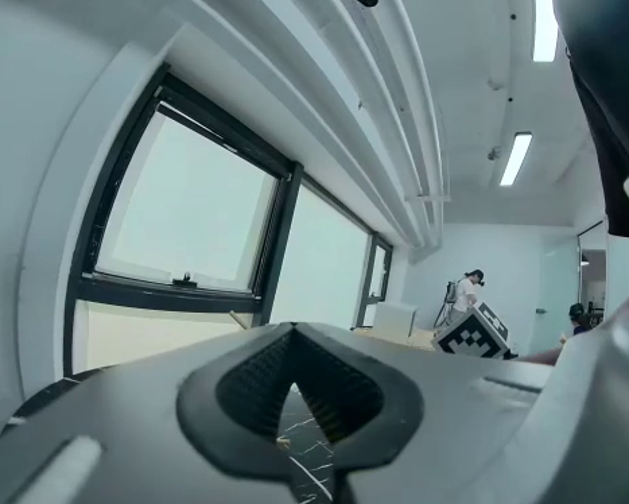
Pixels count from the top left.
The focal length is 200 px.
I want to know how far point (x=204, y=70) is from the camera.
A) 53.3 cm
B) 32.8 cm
A
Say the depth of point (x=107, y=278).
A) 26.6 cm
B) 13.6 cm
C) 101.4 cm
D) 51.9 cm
D
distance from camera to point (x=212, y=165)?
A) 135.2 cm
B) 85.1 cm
B
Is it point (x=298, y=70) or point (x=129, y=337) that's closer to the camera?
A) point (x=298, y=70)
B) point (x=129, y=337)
B
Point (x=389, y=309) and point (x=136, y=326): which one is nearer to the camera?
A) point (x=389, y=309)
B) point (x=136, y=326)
B
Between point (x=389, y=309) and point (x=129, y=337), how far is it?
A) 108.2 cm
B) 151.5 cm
B
